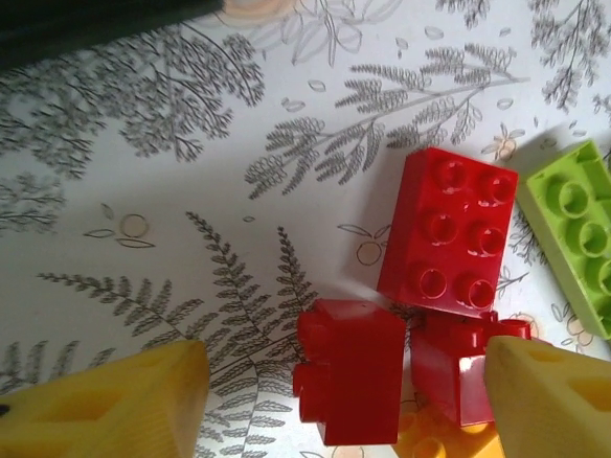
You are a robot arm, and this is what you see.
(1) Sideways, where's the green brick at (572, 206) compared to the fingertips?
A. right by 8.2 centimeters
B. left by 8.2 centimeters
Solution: A
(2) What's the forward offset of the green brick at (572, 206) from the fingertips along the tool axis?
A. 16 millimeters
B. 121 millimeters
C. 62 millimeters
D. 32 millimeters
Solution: C
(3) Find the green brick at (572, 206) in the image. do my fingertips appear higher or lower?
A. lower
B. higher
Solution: A
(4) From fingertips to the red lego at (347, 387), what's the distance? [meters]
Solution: 0.013 meters
